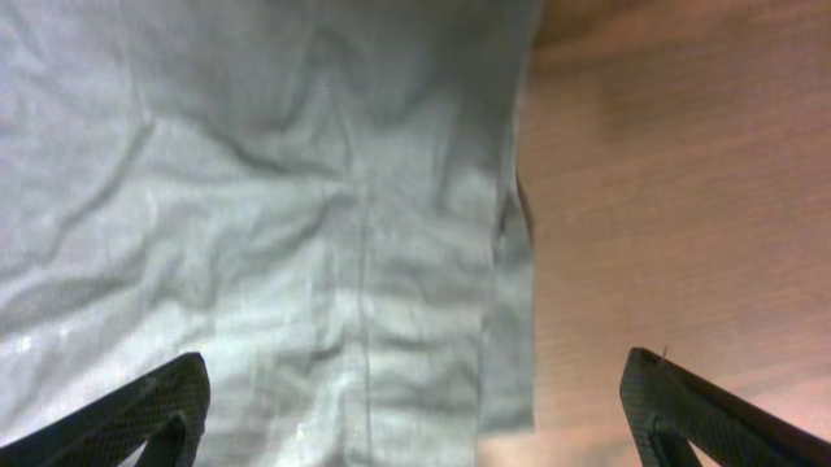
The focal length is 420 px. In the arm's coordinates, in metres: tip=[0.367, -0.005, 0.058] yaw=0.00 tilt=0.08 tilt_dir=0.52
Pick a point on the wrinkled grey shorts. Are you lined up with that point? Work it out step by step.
Wrinkled grey shorts: at (261, 221)
Spot straight below the gripper: (400, 255)
Offset right in the picture ≈ -0.050 m
Offset up in the picture ≈ 0.014 m
Picture right, in the arm's axes = (cos(yaw), sin(yaw)) = (cos(0.00), sin(0.00)) = (1.000, 0.000)
Picture up, in the arm's axes = (-sin(yaw), cos(yaw)) = (0.000, 1.000)
Move = offset right * picture right + offset up * picture up = -0.050 * (1.000, 0.000) + 0.014 * (0.000, 1.000) = (-0.050, 0.014) m
New position = tip + move = (0.367, -0.005) + (-0.050, 0.014) = (0.317, 0.009) m
Length of the move = sqrt((-0.050)^2 + 0.014^2) = 0.052 m
Lined up (within 0.02 m)? 0.052 >= 0.02, so no
